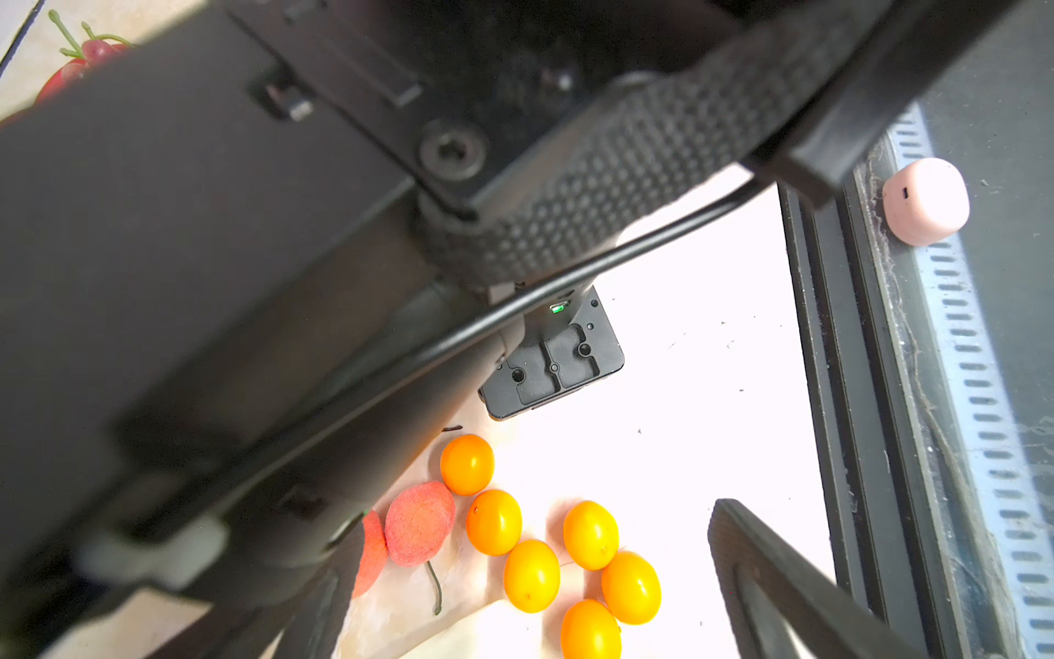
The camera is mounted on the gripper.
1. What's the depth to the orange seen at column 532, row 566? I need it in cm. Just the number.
20.4
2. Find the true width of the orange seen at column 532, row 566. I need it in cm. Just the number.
3.1
